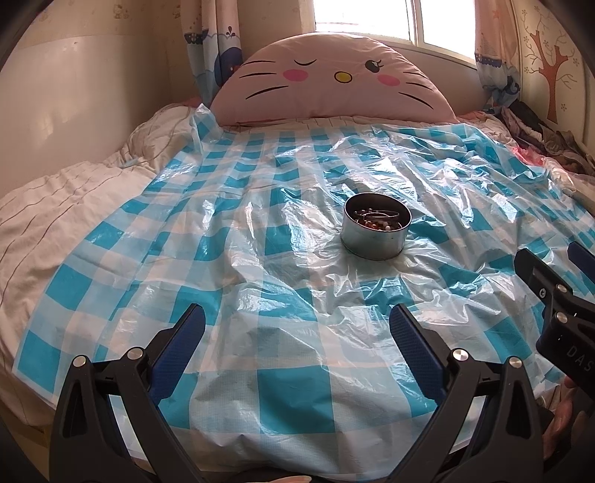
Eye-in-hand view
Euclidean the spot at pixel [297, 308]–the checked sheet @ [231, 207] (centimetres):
23.7
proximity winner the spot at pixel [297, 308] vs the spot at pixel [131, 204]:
spot at pixel [297, 308]
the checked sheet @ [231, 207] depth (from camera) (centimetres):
38.8
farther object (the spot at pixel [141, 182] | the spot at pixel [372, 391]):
spot at pixel [141, 182]
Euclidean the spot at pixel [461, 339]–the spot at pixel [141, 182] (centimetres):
64.2
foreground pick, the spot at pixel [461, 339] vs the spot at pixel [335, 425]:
spot at pixel [335, 425]
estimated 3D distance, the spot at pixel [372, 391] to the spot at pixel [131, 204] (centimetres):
46.7
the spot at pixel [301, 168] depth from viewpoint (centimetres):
49.4
